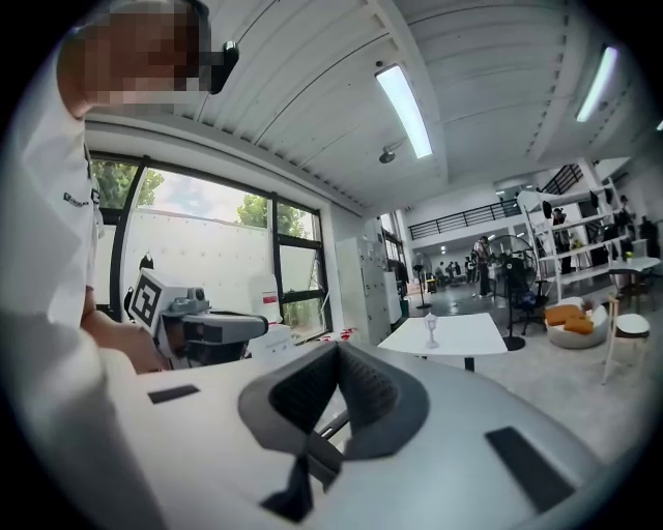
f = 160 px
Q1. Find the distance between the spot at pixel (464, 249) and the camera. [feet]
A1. 12.9 feet

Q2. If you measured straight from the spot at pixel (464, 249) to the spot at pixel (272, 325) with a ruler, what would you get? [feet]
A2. 17.2 feet

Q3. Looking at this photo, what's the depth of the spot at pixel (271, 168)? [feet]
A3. 5.7 feet

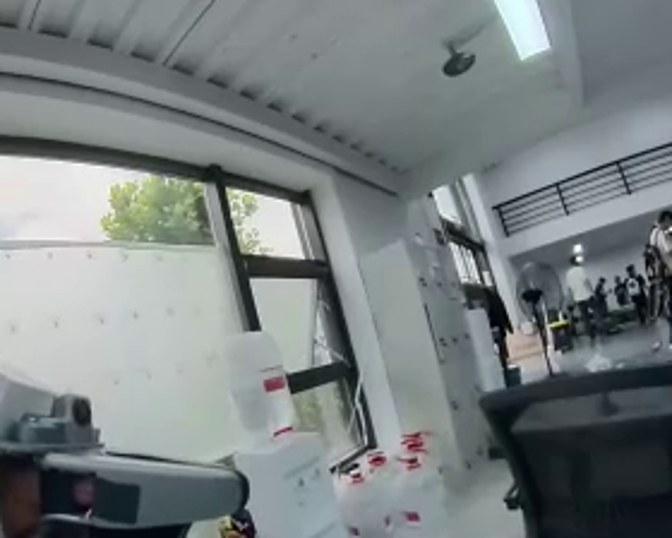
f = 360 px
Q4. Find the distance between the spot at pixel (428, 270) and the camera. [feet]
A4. 8.8 feet

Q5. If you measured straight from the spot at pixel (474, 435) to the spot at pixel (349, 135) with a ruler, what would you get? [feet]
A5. 8.5 feet

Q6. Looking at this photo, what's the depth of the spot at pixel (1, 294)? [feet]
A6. 4.0 feet

